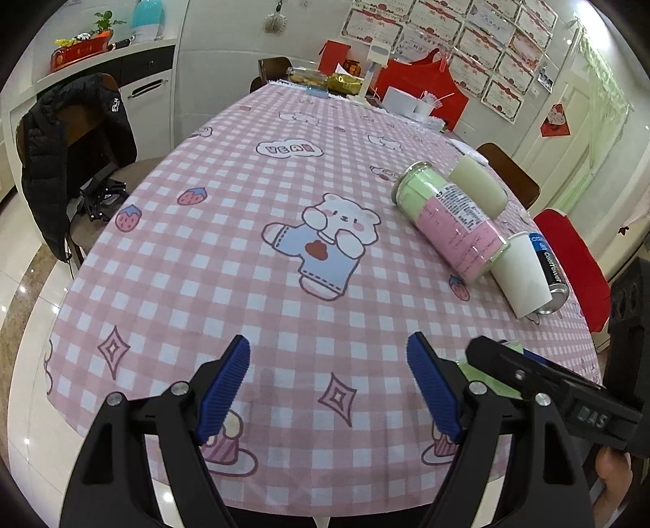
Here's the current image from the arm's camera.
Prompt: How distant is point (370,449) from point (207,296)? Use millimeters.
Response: 141 millimeters

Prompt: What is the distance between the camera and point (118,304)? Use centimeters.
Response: 12.4 centimeters

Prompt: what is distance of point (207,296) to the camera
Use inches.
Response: 6.0 inches

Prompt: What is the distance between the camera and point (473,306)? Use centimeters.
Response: 22.3 centimeters

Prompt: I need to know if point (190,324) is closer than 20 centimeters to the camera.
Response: yes

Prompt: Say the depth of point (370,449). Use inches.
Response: 4.7 inches

